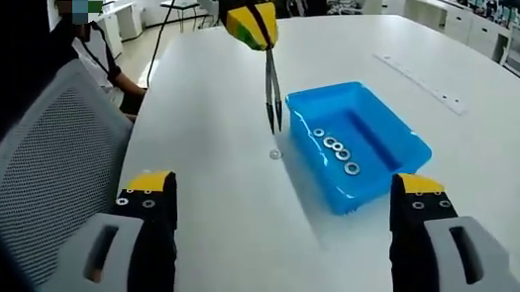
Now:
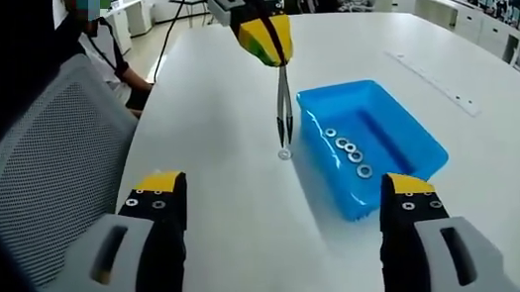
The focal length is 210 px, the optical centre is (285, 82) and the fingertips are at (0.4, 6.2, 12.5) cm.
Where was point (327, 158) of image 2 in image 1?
[315, 157]
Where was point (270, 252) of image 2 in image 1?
[263, 248]
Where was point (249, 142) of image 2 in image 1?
[240, 143]
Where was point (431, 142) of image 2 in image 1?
[415, 139]
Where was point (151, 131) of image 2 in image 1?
[146, 135]
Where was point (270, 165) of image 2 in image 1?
[261, 166]
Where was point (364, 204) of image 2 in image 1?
[351, 198]
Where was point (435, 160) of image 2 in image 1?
[418, 157]
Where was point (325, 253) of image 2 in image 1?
[315, 247]
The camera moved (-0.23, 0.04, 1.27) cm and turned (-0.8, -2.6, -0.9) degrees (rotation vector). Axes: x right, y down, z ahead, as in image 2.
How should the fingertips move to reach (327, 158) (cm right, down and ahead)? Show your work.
In image 1: (315, 157)
Lens distortion: small
Without the rotation = (315, 157) rotated by (0.8, 2.6, 0.9) degrees = (323, 155)
Parallax in x = 323 − 327 = -4 px, too small to triangulate
Depth by eye ≈ 19.9 cm
Right of the camera ≈ 4.2 cm
Down from the camera ≈ 7.7 cm
From the fingertips = (right, down, depth) − fingertips = (4.2, 7.7, 19.9) − (0.4, 6.2, 12.5) = (3.8, 1.5, 7.4) cm
Would closing now pinch that exact spot? no
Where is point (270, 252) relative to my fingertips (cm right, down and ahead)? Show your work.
In image 1: (263, 248)
Lens distortion: too large to triangulate
Depth by eye ≈ 14.1 cm
Right of the camera ≈ -1.3 cm
Down from the camera ≈ 15.2 cm
From the fingertips = (right, down, depth) − fingertips = (-1.3, 15.2, 14.1) − (0.4, 6.2, 12.5) = (-1.7, 9.0, 1.6) cm
Would closing now pinch that exact spot? no
